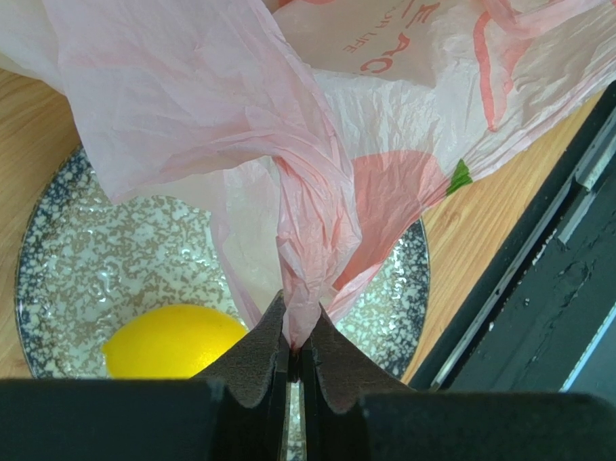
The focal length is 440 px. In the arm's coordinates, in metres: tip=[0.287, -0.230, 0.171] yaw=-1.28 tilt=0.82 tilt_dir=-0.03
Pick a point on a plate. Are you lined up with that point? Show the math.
Plate: pixel (116, 259)
Spot straight below the gripper: (223, 250)
Error right in the image: about -0.068 m
Error up in the image: about -0.003 m
Image right, in the arm's axes = (cos(yaw), sin(yaw)) = (cos(-1.28), sin(-1.28)) = (0.287, -0.958)
Image up, in the arm's axes = (-sin(yaw), cos(yaw)) = (0.958, 0.287)
Move = error right * image right + error up * image up = -0.068 * (0.287, -0.958) + (-0.003) * (0.958, 0.287) = (-0.022, 0.064) m
Goal = tip + move = (0.287, -0.230) + (-0.022, 0.064) = (0.265, -0.166) m
Distance to move = sqrt((-0.022)^2 + 0.064^2) = 0.068 m
Lined up (within 0.02 m)? 0.068 >= 0.02, so no
